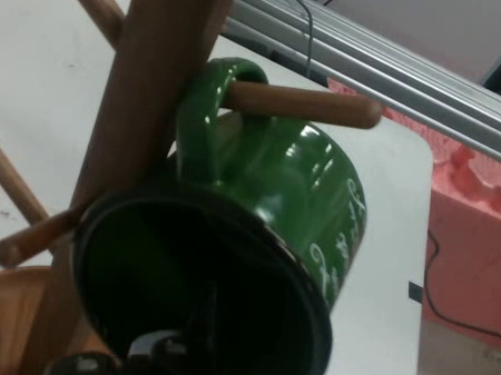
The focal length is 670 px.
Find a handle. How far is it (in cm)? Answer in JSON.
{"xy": [200, 104], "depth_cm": 18.8}
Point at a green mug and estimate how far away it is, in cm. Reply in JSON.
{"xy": [253, 213], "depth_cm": 18.9}
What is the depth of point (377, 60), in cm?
91.8
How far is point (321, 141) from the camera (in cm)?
23.2
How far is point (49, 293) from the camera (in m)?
0.311
